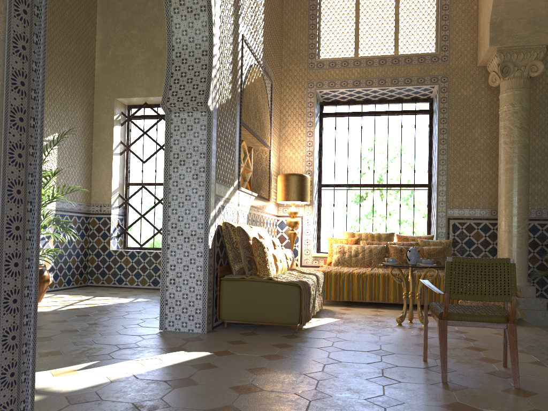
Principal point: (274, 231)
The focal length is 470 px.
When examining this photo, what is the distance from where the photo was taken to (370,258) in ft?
33.6

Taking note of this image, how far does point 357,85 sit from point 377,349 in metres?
7.26

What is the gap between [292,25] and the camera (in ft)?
37.9

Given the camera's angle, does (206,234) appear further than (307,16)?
No

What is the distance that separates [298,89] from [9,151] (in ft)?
30.4

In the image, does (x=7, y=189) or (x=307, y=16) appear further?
(x=307, y=16)

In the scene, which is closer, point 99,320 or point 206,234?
point 206,234

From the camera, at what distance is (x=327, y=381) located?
446 cm

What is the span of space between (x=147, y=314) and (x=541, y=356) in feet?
19.3

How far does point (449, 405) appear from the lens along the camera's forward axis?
12.7 feet

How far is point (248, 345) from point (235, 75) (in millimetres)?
4429

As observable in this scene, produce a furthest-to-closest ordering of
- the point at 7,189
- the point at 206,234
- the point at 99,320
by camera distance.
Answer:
the point at 99,320 → the point at 206,234 → the point at 7,189

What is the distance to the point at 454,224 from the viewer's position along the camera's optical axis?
35.1 ft

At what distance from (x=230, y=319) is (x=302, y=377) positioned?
250 centimetres

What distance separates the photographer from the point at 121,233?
12.8 metres

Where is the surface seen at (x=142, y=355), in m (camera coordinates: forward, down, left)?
(5.28, 1.38, 1.46)

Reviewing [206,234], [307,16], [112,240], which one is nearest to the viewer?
[206,234]

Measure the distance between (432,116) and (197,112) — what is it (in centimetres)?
724

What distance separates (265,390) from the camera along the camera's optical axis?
13.6 feet

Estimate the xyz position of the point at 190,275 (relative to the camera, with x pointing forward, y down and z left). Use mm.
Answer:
(6643, 608, 1174)

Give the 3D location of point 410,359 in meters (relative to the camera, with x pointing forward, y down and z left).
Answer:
(5.39, 1.45, -1.55)

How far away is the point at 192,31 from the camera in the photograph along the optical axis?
667 cm

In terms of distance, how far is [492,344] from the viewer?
20.7ft
